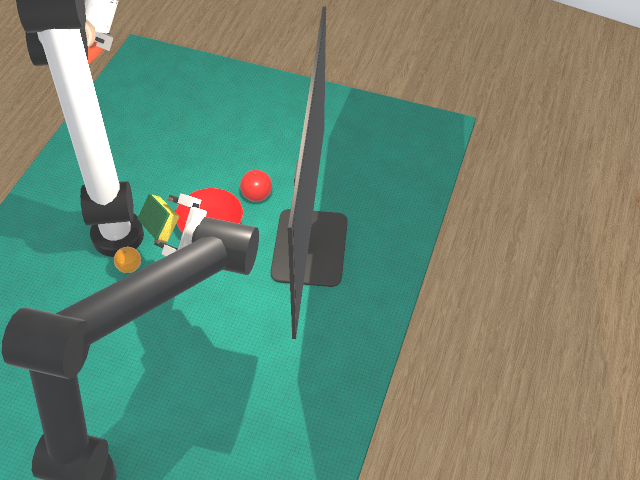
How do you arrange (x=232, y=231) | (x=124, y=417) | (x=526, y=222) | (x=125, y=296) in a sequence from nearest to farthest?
1. (x=125, y=296)
2. (x=232, y=231)
3. (x=124, y=417)
4. (x=526, y=222)

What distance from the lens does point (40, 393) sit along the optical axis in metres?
1.349

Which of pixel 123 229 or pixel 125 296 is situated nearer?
pixel 125 296

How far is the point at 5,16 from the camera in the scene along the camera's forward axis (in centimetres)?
359.9

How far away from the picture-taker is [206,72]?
2.331 m

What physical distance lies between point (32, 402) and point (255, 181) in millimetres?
722

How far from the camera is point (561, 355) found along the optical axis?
258.4cm

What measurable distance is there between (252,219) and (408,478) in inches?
36.23

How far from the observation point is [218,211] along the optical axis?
2014 mm

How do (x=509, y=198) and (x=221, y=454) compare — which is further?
(x=509, y=198)

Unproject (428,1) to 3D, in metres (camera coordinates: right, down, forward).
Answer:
(0.498, -1.094, 3.685)

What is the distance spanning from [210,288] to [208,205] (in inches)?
9.74

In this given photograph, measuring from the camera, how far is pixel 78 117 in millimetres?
1634

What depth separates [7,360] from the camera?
4.253 ft

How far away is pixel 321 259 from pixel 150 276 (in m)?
0.574

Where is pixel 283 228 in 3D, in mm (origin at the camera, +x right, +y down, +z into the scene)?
(-90, -28, 1976)

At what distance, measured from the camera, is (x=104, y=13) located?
1859mm
